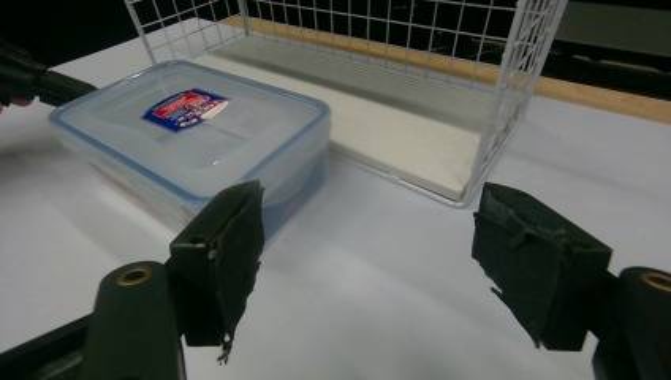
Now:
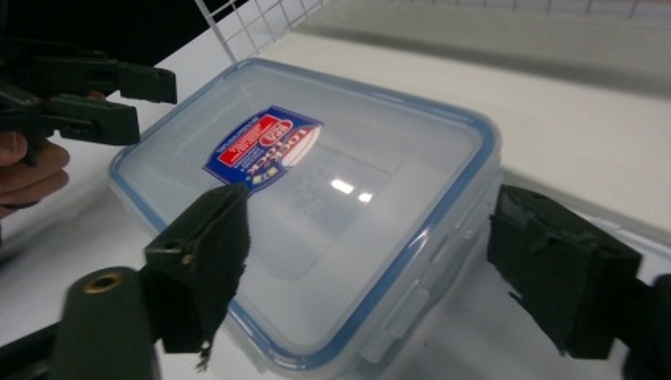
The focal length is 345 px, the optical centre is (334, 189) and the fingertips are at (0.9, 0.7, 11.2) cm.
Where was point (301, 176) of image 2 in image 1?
[213, 123]
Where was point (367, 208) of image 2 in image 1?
[254, 140]
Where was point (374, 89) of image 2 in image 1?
[264, 85]
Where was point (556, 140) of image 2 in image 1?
[373, 133]
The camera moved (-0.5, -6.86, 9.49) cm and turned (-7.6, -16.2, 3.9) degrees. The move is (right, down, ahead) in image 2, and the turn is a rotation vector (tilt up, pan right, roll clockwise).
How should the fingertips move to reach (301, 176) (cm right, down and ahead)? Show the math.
Same point in image 1: (213, 123)
Lens distortion: small
Corrected for the turn = (213, 123) rotated by (7.6, 16.2, -3.9) degrees = (308, 84)
Shift in y = 84 - 176 = -92 px
Pixels from centre = 84 - 189 = -105 px
Depth = (focal length * move down - pixels from centre * move ahead) / shift = (345 * (-6.86) - (-105) * 9.49) / (-92) = (-2366.7 - (-996.45)) / (-92) = -1370.25 / (-92) = 14.9 cm
Right of the camera = (x - centre x) * depth / focal length = (301 - 334) * 14.9 / 345 = -1.4 cm
Down from the camera = (y - centre y) * depth / focal length = (176 - 189) * 14.9 / 345 = -0.6 cm
Offset = (right, down, depth) - fingertips = (-1.4, -0.6, 14.9) - (0.9, 0.7, 11.2) = (-2.3, -1.3, 3.7) cm
Between the fingers? no
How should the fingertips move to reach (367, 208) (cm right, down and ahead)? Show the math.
Same point in image 1: (254, 140)
Lens distortion: small
Corrected for the turn = (254, 140) rotated by (7.6, 16.2, -3.9) degrees = (348, 96)
Shift in y = 96 - 208 = -112 px
Pixels from centre = 96 - 189 = -93 px
Depth = (focal length * move down - pixels from centre * move ahead) / shift = (345 * (-6.86) - (-93) * 9.49) / (-112) = (-2366.7 - (-882.57)) / (-112) = -1484.13 / (-112) = 13.3 cm
Right of the camera = (x - centre x) * depth / focal length = (367 - 334) * 13.3 / 345 = 1.3 cm
Down from the camera = (y - centre y) * depth / focal length = (208 - 189) * 13.3 / 345 = 0.7 cm
Offset = (right, down, depth) - fingertips = (1.3, 0.7, 13.3) - (0.9, 0.7, 11.2) = (0.4, 0.0, 2.1) cm
Between the fingers? no
